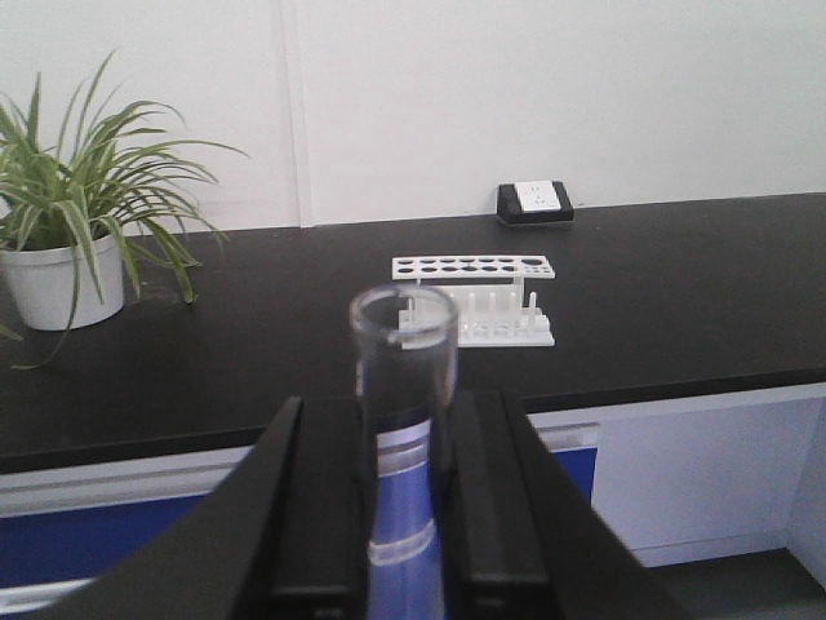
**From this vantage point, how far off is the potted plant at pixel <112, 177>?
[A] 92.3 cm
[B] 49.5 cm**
A

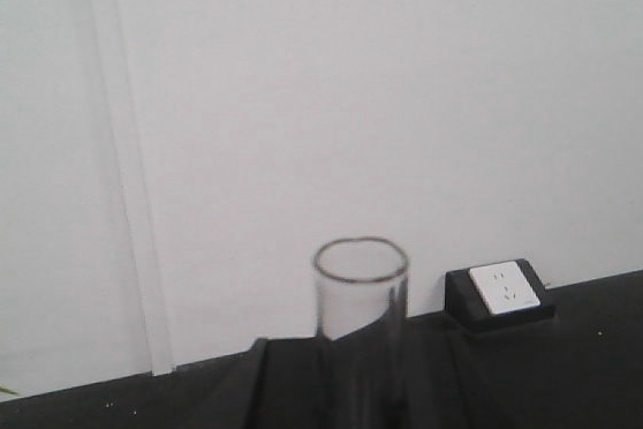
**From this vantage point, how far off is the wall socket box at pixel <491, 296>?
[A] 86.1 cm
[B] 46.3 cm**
A

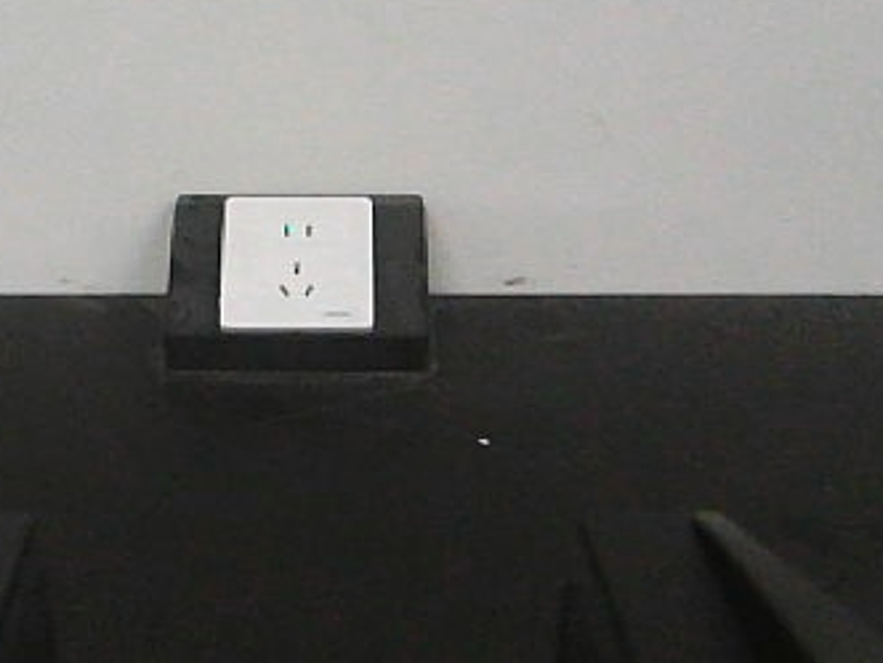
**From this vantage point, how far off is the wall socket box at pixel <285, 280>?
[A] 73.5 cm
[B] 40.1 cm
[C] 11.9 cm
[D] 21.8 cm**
A

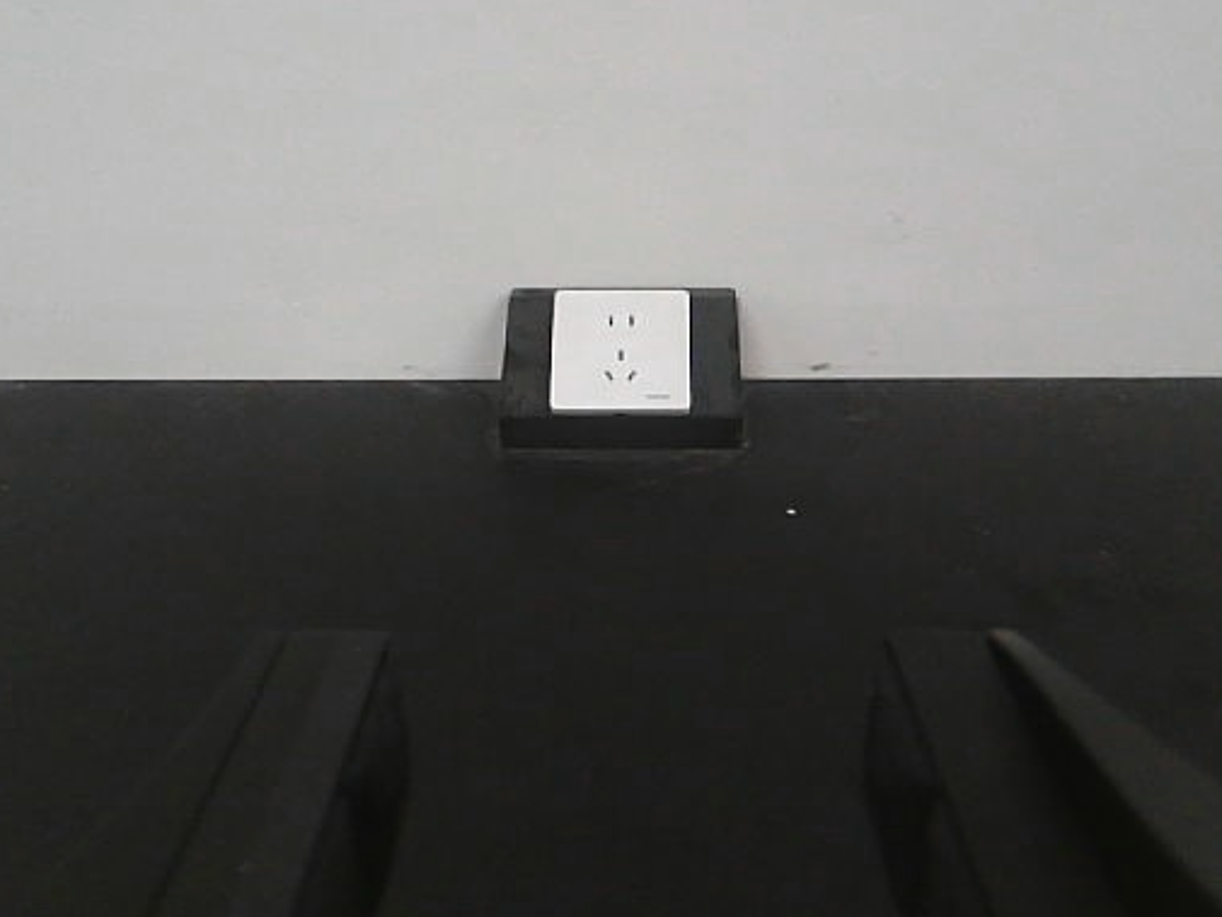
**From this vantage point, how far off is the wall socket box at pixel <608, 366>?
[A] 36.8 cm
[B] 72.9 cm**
B

